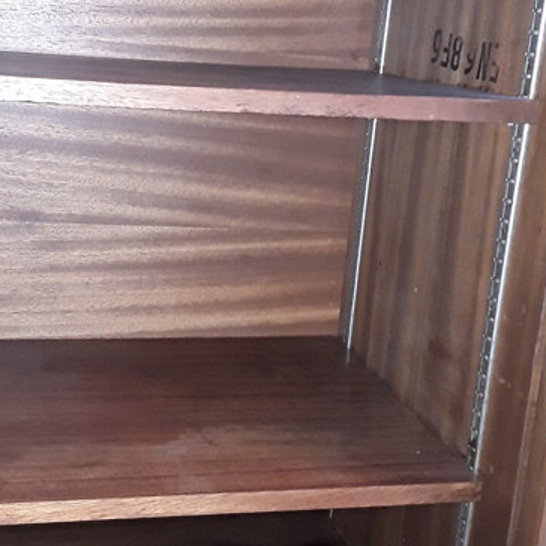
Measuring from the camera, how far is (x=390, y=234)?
130 centimetres

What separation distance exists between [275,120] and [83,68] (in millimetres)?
410

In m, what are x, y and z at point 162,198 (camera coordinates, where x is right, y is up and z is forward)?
(-0.15, 0.10, 1.32)

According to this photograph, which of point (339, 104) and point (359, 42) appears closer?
point (339, 104)

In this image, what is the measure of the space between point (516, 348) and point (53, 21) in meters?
0.68

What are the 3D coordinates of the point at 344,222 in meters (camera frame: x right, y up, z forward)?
(0.10, 0.07, 1.41)

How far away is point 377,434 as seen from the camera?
1105 mm

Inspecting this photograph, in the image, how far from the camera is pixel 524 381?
3.19 ft

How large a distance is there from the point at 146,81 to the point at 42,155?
17.6 inches

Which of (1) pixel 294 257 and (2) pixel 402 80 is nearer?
(2) pixel 402 80

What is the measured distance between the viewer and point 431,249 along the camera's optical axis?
1172 mm

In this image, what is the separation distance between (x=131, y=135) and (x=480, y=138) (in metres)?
0.47

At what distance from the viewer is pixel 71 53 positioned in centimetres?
120

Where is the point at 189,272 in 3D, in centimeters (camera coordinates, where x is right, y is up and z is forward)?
(-12, 0, 136)

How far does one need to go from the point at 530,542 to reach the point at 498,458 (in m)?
0.09

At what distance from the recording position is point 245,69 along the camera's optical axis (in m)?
1.17

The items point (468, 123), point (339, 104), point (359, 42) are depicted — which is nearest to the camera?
point (339, 104)

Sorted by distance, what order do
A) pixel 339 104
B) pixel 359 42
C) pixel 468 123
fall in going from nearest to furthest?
pixel 339 104, pixel 468 123, pixel 359 42

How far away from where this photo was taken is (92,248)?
130cm

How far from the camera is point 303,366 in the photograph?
4.28 feet

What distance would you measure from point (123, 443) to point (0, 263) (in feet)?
1.27

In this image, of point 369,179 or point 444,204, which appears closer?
point 444,204

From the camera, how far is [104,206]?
4.25 feet
